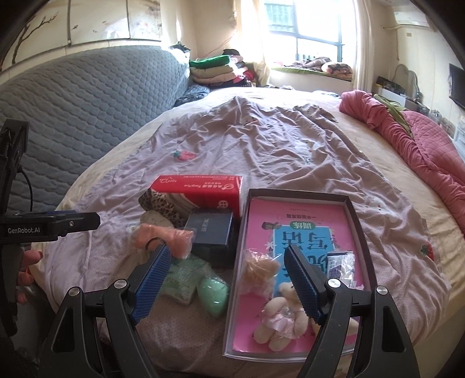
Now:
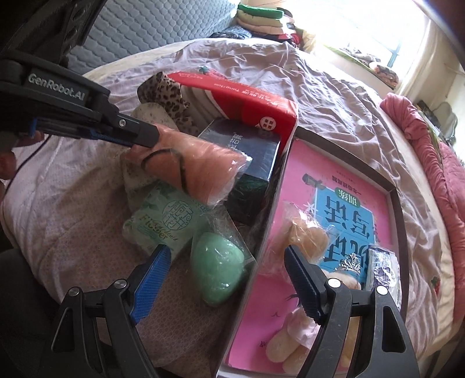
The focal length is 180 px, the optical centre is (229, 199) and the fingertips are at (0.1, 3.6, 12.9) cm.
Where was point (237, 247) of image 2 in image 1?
[221, 282]
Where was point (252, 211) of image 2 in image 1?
[226, 261]
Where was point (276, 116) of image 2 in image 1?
[226, 197]
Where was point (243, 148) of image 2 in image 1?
[212, 225]
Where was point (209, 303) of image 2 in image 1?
[214, 315]
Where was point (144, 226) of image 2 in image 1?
[169, 283]
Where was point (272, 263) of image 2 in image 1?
[246, 286]
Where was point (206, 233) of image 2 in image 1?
[202, 279]
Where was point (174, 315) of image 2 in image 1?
[198, 328]
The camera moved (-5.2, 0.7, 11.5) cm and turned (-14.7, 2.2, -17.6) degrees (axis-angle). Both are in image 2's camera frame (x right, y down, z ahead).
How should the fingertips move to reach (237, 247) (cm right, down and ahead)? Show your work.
Same point in image 1: (221, 282)
Lens distortion: too large to triangulate
Depth by eye ≈ 12.7 cm
Right of the camera = (x - centre x) × depth / focal length = (237 - 229) × 12.7 / 180 = 0.6 cm
Down from the camera = (y - centre y) × depth / focal length = (247 - 199) × 12.7 / 180 = 3.4 cm
Offset = (right, down, depth) - fingertips = (0.6, 3.4, 12.7) - (0.1, 3.6, 12.9) = (0.5, -0.2, -0.2) cm
Between the fingers? yes
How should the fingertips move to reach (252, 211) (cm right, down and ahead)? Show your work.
Same point in image 1: (226, 261)
Lens distortion: small
With the camera's turn undone = (226, 261) rotated by (14.7, -2.2, 17.6) degrees = (209, 209)
Shift in x = 209 - 252 = -43 px
Pixels from centre = 209 - 229 = -20 px
Depth = (focal length × move right - pixels from centre × move ahead) / shift = (180 × (-5.2) - (-20) × 11.5) / (-43) = (-936 - (-230)) / (-43) = -706 / (-43) = 16.4 cm
Right of the camera = (x - centre x) × depth / focal length = (252 - 229) × 16.4 / 180 = 2.1 cm
Down from the camera = (y - centre y) × depth / focal length = (211 - 199) × 16.4 / 180 = 1.1 cm
Offset = (right, down, depth) - fingertips = (2.1, 1.1, 16.4) - (0.1, 3.6, 12.9) = (2.0, -2.5, 3.5) cm
Between the fingers? no
